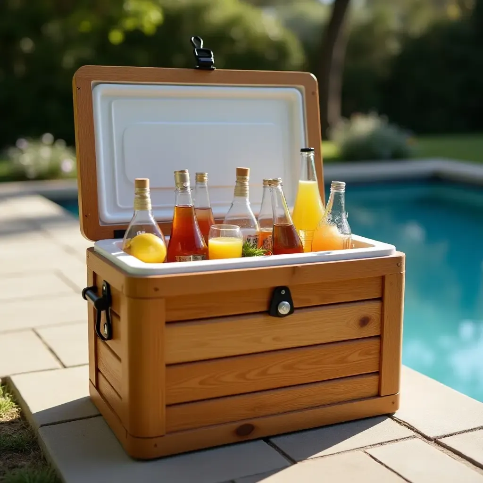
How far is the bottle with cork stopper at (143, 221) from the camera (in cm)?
167.9
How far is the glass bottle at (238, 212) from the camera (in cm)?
182.6
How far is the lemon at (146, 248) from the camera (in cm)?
164.3
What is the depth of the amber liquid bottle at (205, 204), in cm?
185.4
